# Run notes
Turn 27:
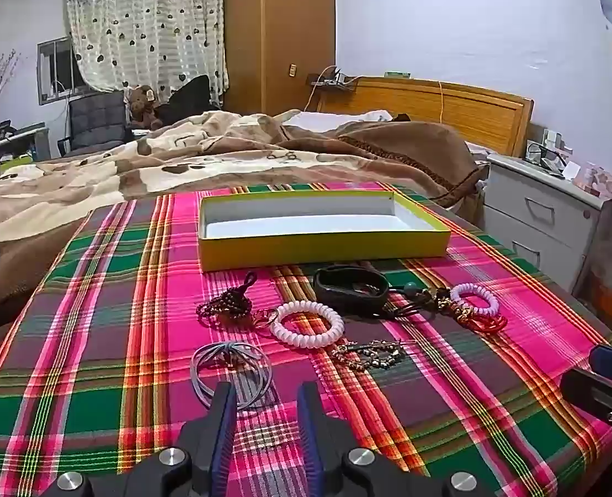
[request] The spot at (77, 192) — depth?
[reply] Measured from the camera, the spot at (77, 192) is 74.0 centimetres away.
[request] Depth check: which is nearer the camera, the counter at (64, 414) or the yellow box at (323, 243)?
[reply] For the counter at (64, 414) versus the yellow box at (323, 243), closer to the camera is the counter.
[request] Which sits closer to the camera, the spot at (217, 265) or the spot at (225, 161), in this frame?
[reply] In the comparison between the spot at (217, 265) and the spot at (225, 161), the closer to the camera is the spot at (217, 265).
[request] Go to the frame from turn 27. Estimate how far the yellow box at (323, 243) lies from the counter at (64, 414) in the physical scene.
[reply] The vector from the counter at (64, 414) to the yellow box at (323, 243) has a length of 27.2 centimetres.
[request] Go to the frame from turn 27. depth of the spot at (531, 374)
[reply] Relative to the camera, the spot at (531, 374) sits at a depth of 21.2 centimetres.
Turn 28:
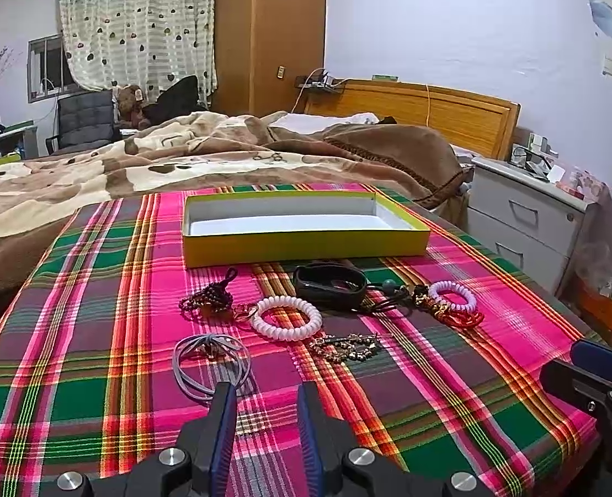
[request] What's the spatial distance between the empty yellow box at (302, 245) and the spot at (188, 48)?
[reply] The spot at (188, 48) lies at a distance from the empty yellow box at (302, 245) of about 279.2 centimetres.
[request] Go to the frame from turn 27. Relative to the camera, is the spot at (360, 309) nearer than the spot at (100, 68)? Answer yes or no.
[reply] Yes
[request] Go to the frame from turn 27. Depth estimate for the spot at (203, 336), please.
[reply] The distance between the lens and the spot at (203, 336) is 23.4 centimetres.
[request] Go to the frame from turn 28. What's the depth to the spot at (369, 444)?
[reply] Looking through the camera, the spot at (369, 444) is about 16.2 centimetres away.
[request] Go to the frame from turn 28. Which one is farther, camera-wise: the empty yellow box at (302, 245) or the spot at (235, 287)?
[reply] Between the empty yellow box at (302, 245) and the spot at (235, 287), the one lying at greater depth is the empty yellow box at (302, 245).
